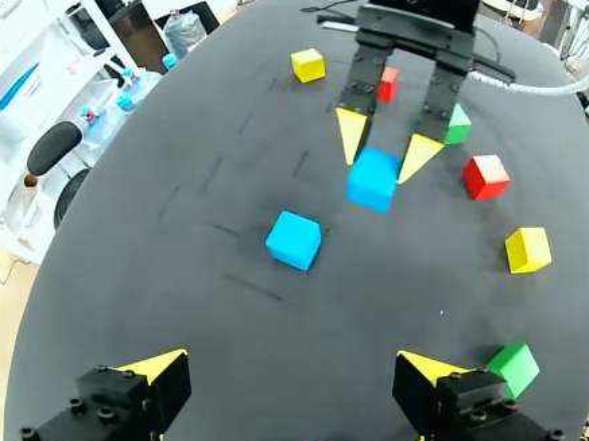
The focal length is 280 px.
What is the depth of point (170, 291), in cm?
23.8
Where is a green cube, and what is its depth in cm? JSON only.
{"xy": [515, 366], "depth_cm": 14.2}
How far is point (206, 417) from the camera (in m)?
0.20
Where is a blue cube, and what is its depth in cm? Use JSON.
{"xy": [372, 185], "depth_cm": 17.3}
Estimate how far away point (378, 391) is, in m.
0.18
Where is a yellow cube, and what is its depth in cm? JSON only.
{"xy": [309, 64], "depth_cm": 27.9}
